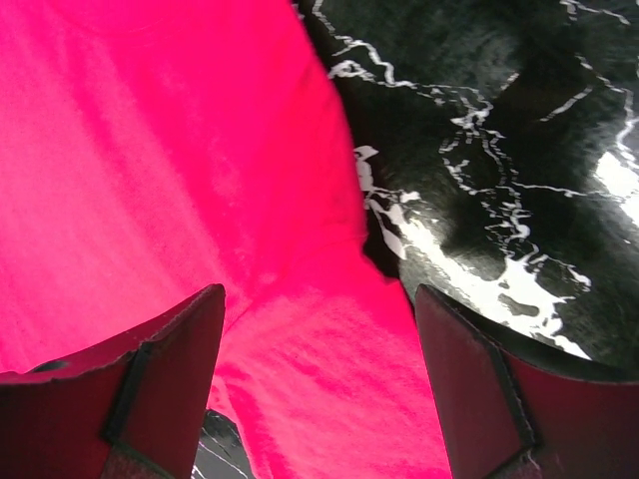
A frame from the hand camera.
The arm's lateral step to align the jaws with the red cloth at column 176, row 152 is three inches left.
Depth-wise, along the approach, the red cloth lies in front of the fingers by three inches.
